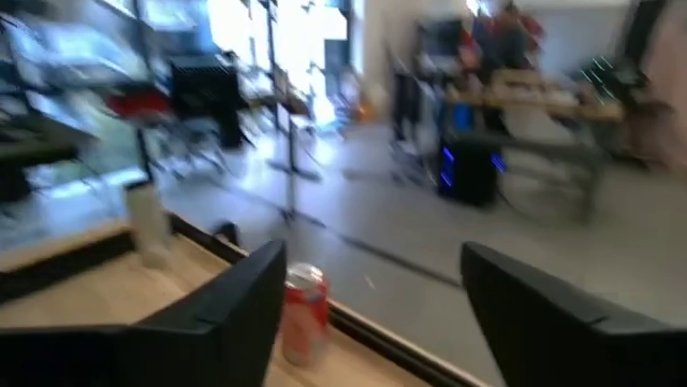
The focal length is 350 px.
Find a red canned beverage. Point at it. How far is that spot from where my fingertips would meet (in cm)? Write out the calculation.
Where the fingertips would meet: at (383, 253), depth ≈ 10.9 cm
Red canned beverage: at (306, 306), depth ≈ 40.5 cm
Ahead = object depth − fingertip depth = 40.5 − 10.9 = 29.6 cm
Right of the fingertips ≈ -6.1 cm
Down from the fingertips ≈ 11.3 cm
Distance = √(ahead² + right² + down²) = √(29.6² + (-6.1)² + 11.3²) = 32.3 cm
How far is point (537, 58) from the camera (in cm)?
279.6
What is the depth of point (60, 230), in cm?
236.6
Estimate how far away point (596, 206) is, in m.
3.06
